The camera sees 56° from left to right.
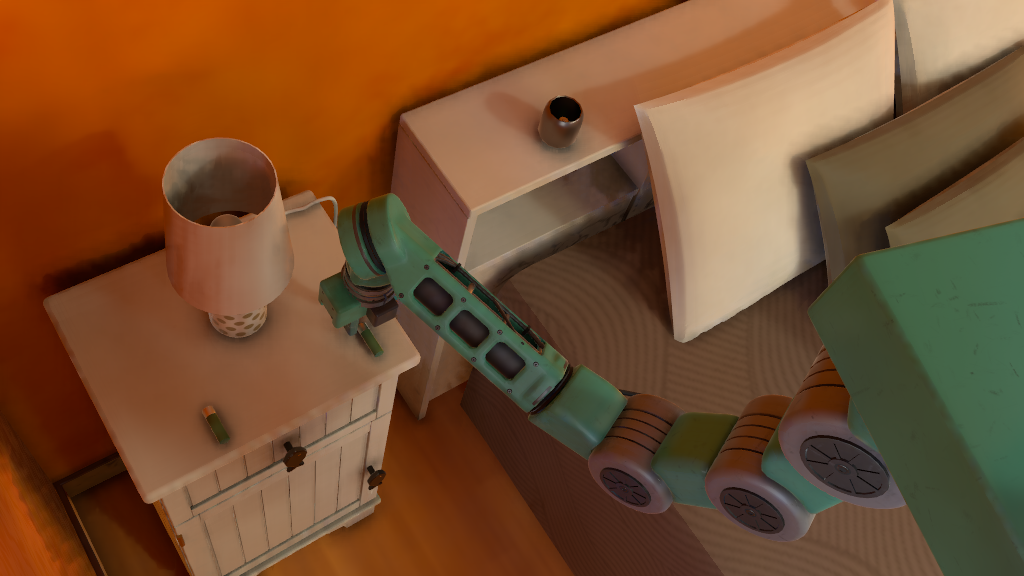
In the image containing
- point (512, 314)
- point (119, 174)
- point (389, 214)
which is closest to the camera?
point (389, 214)

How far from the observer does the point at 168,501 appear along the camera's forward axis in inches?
48.08

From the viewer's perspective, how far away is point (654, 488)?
1.01 metres

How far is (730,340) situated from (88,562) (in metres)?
1.14

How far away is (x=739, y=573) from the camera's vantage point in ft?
4.54

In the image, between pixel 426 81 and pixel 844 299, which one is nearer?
pixel 844 299

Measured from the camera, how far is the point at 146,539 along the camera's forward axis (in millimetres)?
1786

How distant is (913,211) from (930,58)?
0.36 meters

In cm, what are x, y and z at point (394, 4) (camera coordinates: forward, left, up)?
(122.2, 14.8, 35.7)

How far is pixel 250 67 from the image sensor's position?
3.812ft

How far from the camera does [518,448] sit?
1.82 m

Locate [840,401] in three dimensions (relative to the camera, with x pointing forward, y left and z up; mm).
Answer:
(747, -252, -87)

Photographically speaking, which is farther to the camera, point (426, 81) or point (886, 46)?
point (886, 46)

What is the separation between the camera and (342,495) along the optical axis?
1676mm

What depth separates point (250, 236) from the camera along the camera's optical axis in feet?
3.33

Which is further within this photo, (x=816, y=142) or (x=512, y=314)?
(x=816, y=142)

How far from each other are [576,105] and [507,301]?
34.9 cm

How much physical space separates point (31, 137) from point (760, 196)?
100.1cm

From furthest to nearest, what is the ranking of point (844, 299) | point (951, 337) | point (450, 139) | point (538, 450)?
point (538, 450), point (450, 139), point (844, 299), point (951, 337)

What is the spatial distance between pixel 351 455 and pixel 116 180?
568mm

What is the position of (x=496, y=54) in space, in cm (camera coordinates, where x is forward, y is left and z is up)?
(145.1, 2.3, 34.9)

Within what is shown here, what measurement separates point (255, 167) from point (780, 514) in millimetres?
660

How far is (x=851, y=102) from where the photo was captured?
5.053 ft
